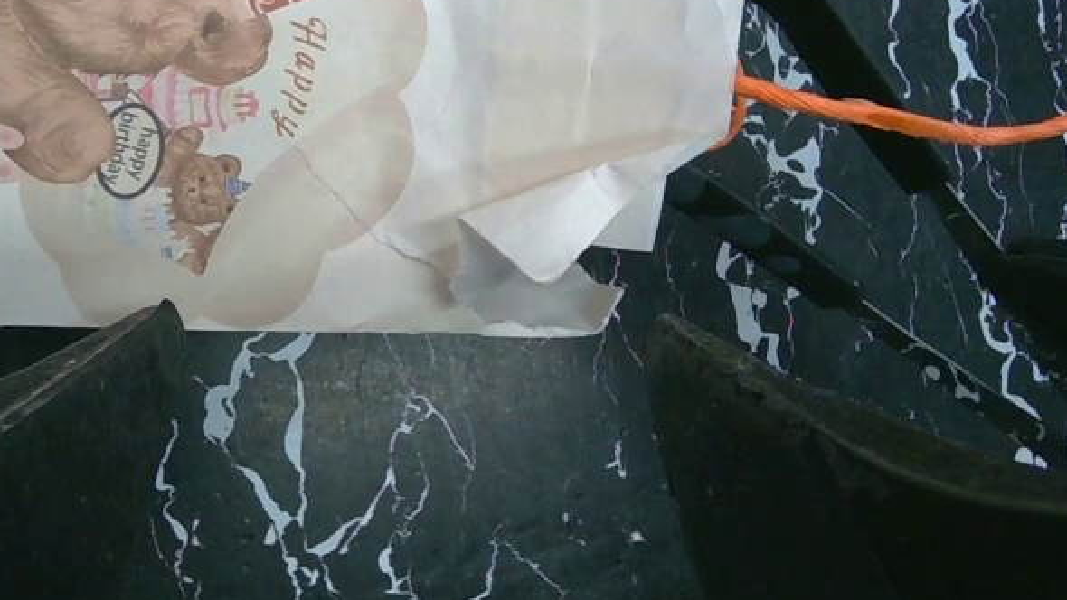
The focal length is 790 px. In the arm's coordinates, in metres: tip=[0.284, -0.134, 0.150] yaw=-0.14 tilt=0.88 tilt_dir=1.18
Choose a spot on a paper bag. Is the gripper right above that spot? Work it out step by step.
Paper bag: at (261, 55)
Going straight down, the gripper lands at: (373, 303)
Gap right in the image ≈ -0.026 m
Gap up in the image ≈ 0.054 m
Image right, in the arm's axes = (cos(yaw), sin(yaw)) = (cos(-0.14), sin(-0.14)) = (0.990, -0.140)
Image up, in the arm's axes = (-sin(yaw), cos(yaw)) = (0.140, 0.990)
Move = gap right × image right + gap up × image up = -0.026 × (0.990, -0.140) + 0.054 × (0.140, 0.990) = (-0.018, 0.057) m
New position = tip + move = (0.284, -0.134) + (-0.018, 0.057) = (0.266, -0.077) m
Length of the move = √((-0.018)² + 0.057²) = 0.060 m
Lined up (within 0.02 m)? 0.060 ≥ 0.02, so no
